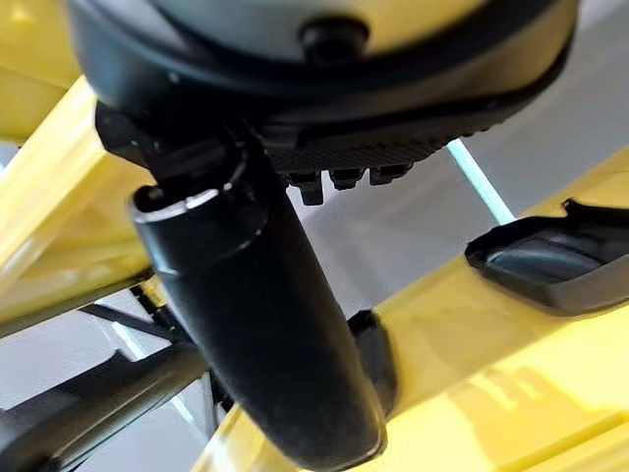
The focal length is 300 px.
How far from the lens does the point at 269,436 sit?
72 mm

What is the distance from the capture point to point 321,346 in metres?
0.066

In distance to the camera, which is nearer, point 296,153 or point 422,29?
point 422,29

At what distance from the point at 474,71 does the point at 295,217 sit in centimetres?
4.2

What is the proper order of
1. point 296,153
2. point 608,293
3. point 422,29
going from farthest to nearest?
1. point 608,293
2. point 296,153
3. point 422,29

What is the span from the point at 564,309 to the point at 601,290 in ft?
0.114

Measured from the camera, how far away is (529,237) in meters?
0.437

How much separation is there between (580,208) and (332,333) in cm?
46.4

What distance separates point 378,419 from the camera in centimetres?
8.7

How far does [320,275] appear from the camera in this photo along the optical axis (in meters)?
0.070

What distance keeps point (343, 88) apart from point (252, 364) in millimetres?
56

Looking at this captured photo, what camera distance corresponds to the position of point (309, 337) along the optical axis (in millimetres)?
64

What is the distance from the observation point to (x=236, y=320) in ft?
0.193

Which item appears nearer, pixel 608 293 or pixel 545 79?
pixel 545 79

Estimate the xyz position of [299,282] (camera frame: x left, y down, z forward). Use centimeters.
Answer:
(0.3, 0.8, 6.3)

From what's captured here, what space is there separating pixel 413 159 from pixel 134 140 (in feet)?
0.207

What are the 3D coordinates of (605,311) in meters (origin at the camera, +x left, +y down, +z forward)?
(-0.258, 0.058, 0.260)

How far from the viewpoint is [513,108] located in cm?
6.1

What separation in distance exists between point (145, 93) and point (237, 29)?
21 millimetres

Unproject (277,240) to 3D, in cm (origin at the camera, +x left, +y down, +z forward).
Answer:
(0.7, -0.1, 5.9)

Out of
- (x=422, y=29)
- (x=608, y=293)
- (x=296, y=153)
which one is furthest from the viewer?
(x=608, y=293)

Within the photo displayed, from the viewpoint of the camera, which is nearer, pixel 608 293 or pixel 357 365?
pixel 357 365

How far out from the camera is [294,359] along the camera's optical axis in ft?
0.210
